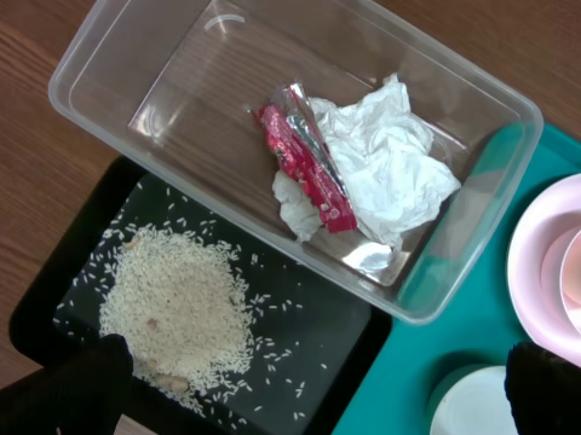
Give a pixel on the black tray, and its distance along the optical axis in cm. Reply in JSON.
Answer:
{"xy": [320, 326], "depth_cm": 36.1}

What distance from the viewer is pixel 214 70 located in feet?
1.248

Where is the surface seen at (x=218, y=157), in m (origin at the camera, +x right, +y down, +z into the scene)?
(-0.067, -0.056, 0.375)

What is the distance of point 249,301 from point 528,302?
0.253m

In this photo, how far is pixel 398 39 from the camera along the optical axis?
0.292 metres

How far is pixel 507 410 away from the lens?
34.6 cm

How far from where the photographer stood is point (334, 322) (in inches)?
14.23

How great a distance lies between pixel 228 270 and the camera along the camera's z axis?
0.365 metres

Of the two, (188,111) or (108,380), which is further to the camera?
(188,111)

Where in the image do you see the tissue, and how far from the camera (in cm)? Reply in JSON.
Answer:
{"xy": [386, 157], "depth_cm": 33.2}

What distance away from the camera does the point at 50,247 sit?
1.217 ft

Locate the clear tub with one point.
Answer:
[101, 73]

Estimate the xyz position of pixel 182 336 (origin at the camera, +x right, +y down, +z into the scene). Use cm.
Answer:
(-9.7, 10.7, 36.0)

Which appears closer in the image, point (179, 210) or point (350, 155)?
point (350, 155)

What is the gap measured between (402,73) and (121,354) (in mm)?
313

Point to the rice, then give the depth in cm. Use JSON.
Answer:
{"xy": [180, 302], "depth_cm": 36.2}

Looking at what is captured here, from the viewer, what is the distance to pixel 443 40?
1.251ft

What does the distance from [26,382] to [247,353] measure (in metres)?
0.304

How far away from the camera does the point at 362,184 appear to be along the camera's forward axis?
0.328m

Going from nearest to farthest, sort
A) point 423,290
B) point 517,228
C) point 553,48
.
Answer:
1. point 423,290
2. point 517,228
3. point 553,48

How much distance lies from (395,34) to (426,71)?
0.134ft
